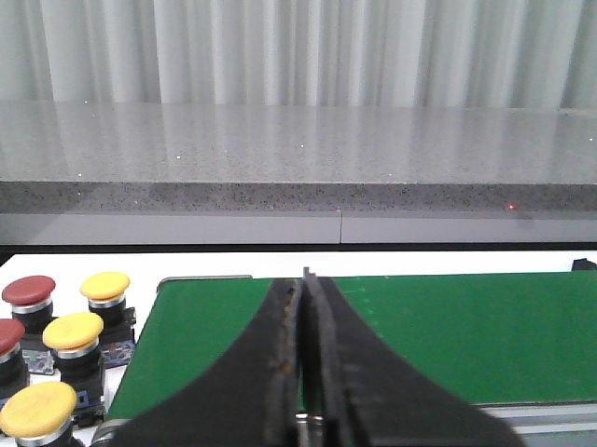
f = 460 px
Query: Estimate the true distance between pixel (219, 428) and pixel (361, 378).
Result: about 2.4cm
Query: Tell me the distance from the viewpoint to pixel (72, 100).
Result: about 101.2cm
Query: Tell me how far it is between pixel (272, 102) and pixel (225, 400).
Result: about 101.3cm
Query: how far away is pixel (513, 57) from pixel (101, 384)
Result: about 100.6cm
Query: Pixel (272, 102): more than 200cm from the lens or not? True or false?
Result: false
Query: Nearer to camera: pixel (513, 57), or pixel (225, 400)?
Result: pixel (225, 400)
Query: Can you tell if pixel (101, 384) is closer to the camera than pixel (219, 428)? True or false?
Result: false
